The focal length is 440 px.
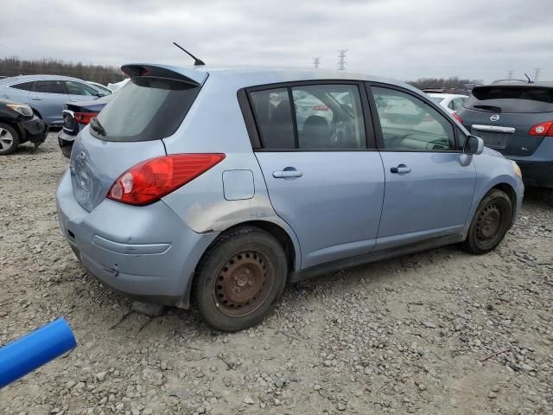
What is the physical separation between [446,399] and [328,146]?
163 centimetres

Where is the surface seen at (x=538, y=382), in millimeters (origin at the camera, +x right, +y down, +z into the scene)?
(1477, 985, 2477)

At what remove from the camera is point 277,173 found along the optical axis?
2609 mm

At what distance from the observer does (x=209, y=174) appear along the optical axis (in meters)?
2.39

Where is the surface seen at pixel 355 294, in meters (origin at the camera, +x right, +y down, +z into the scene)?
(0.60, 0.66, 3.34)

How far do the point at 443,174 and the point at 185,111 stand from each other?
210 centimetres

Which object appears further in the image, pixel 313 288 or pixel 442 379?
pixel 313 288

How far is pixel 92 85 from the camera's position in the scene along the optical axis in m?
13.1

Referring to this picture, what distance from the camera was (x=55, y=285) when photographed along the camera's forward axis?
3.21 meters

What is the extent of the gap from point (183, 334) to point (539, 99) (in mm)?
5179

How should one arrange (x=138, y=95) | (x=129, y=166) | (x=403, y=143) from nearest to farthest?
(x=129, y=166)
(x=138, y=95)
(x=403, y=143)

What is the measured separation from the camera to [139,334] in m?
2.72

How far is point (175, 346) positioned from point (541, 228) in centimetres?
445

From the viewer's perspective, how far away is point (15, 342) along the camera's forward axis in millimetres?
1077

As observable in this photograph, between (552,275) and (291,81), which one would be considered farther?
(552,275)

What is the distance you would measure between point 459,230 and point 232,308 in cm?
221

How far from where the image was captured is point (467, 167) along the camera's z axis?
3664 millimetres

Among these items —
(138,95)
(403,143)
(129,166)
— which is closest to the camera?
(129,166)

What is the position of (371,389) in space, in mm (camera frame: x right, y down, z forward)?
(515, 981, 2371)

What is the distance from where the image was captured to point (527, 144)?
5.38 metres

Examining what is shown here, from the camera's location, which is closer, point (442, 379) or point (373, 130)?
point (442, 379)

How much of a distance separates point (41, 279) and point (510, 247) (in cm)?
429

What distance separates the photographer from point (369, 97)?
10.3 feet
